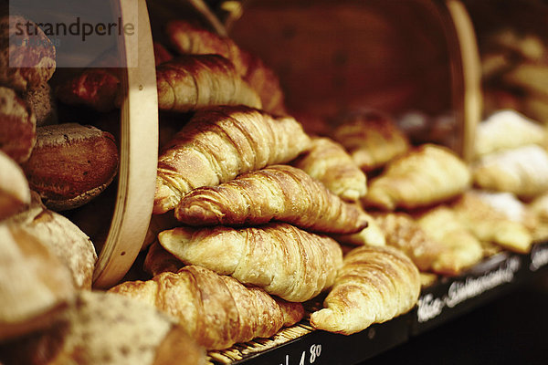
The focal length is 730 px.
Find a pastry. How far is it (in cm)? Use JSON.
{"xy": [271, 202], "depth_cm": 58.9}
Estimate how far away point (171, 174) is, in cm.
57.2
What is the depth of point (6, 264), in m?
0.410
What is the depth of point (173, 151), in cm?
58.8
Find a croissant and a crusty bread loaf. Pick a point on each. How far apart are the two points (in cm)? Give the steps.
Croissant: at (215, 306), depth ~ 52.2 cm
Crusty bread loaf: at (71, 164), depth ~ 54.3 cm
Gap in the image plane ~ 14.9 cm
Depth gap = 54.3 - 52.2 = 2.1 cm
Distance = sqrt(gap in the image plane**2 + depth gap**2) = sqrt(14.9**2 + 2.1**2) = 15.0 cm
